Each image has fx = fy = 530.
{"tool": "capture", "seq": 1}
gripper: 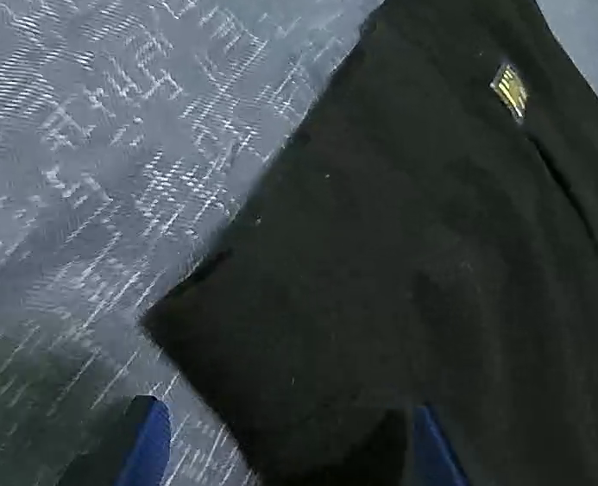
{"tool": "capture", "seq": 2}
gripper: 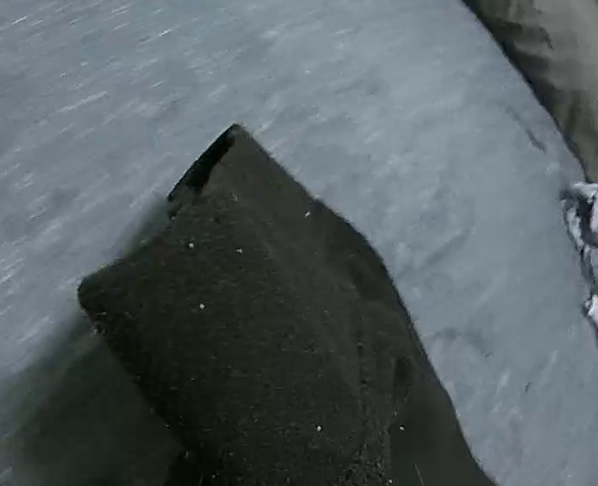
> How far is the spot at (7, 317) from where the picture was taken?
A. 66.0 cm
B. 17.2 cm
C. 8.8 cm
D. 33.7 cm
B
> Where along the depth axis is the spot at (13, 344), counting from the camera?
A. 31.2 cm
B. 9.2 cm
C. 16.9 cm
C
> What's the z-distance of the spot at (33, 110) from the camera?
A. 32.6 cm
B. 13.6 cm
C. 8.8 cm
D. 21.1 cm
D
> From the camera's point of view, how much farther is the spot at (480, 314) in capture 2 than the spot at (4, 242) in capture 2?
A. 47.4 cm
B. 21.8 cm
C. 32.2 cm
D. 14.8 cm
B
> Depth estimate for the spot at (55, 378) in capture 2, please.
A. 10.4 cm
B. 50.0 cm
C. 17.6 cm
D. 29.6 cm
C
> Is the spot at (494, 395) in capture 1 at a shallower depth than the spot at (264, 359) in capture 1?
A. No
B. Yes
A
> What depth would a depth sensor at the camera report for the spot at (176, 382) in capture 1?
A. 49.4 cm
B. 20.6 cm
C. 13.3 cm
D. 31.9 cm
C
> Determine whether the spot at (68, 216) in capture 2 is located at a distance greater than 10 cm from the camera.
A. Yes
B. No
A
